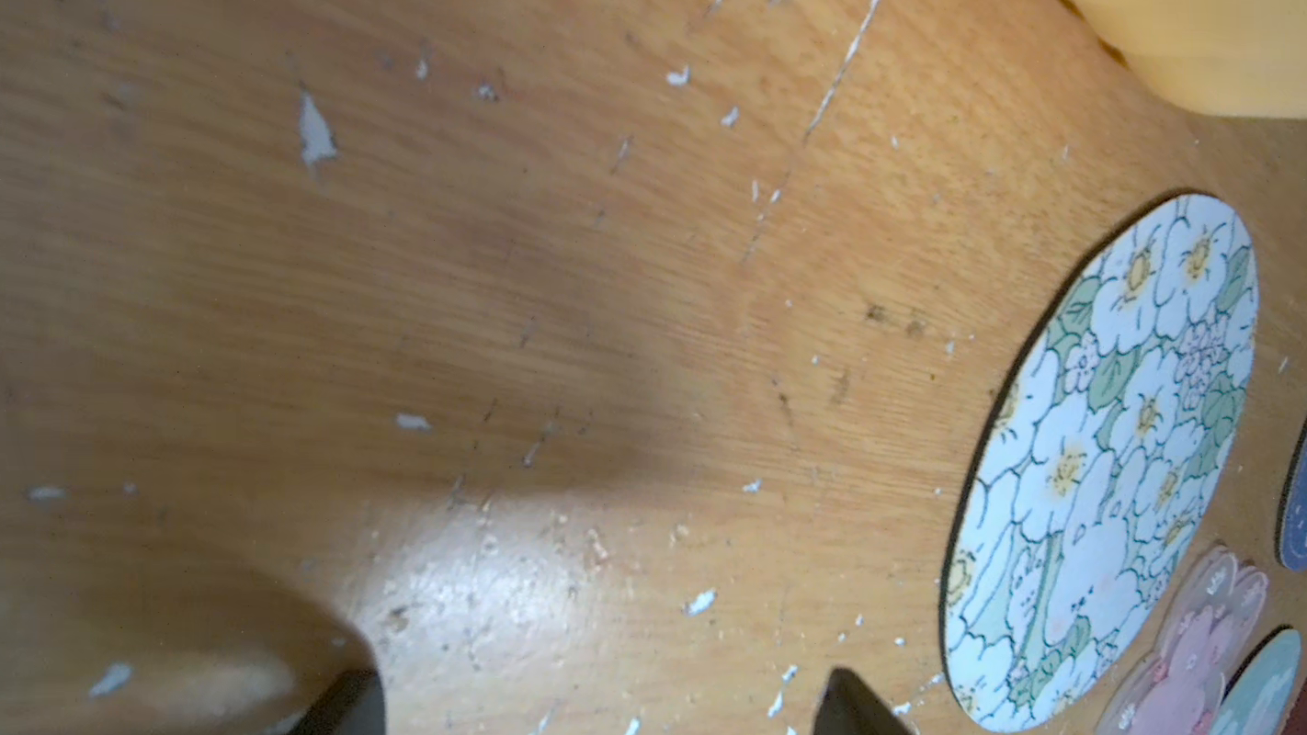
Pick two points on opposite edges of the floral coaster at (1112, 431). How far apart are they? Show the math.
Actual size ≈ 17.8 cm
Edges: (993, 730), (1206, 197)
Size in the image = √((1206 - 993)² + (730 - 197)²) = 574 px
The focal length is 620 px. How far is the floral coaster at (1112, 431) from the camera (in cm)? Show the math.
Distance = focal length · actual size / size in the image = 620 · 17.8 / 574 = 19.2 cm
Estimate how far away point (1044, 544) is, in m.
0.201
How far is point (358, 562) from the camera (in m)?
0.092
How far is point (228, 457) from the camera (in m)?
0.080
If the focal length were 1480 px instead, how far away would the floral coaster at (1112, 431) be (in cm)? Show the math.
Distance = focal length · actual size / size in the image = 1480 · 17.8 / 574 = 45.9 cm
